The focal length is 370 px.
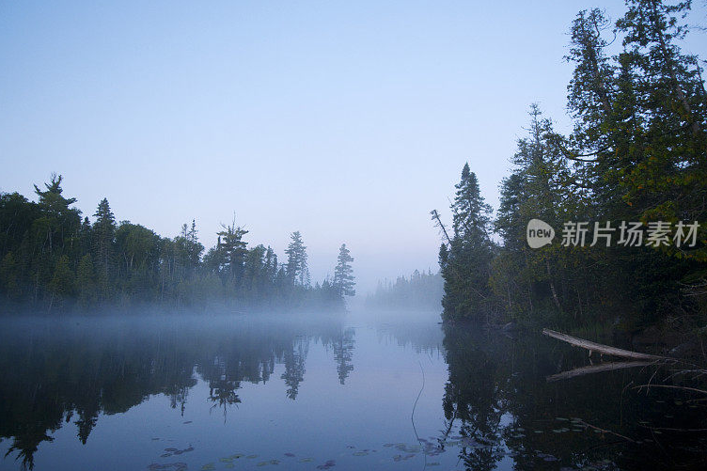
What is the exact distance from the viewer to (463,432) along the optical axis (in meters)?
7.49

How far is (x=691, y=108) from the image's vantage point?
37.3 ft

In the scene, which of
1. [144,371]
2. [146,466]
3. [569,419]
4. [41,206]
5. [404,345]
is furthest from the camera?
[41,206]

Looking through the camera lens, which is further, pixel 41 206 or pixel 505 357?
pixel 41 206

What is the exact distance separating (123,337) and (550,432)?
31.3 metres

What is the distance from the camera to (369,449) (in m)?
6.73

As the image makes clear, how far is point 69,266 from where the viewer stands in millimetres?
47852

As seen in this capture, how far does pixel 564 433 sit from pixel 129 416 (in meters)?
9.60

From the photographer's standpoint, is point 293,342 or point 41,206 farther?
point 41,206

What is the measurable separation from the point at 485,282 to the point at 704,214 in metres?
31.5

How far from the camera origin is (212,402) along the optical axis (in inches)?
396

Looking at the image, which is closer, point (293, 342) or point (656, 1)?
point (656, 1)

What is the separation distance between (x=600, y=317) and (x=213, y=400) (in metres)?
24.9

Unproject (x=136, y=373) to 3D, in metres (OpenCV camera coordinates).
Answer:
(-8.20, 5.23, 14.05)

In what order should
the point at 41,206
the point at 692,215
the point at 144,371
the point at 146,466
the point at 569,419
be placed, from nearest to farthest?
the point at 146,466
the point at 569,419
the point at 692,215
the point at 144,371
the point at 41,206

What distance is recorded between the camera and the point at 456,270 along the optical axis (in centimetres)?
4424

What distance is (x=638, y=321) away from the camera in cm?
1890

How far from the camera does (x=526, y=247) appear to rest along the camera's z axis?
30.9 m

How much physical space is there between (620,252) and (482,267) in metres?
23.8

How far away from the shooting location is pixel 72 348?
20939 mm

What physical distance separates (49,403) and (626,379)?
17650mm

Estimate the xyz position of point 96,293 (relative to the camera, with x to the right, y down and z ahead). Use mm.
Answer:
(-33583, 7618, 48542)

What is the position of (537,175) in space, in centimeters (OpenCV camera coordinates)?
(1187, -388, 2348)
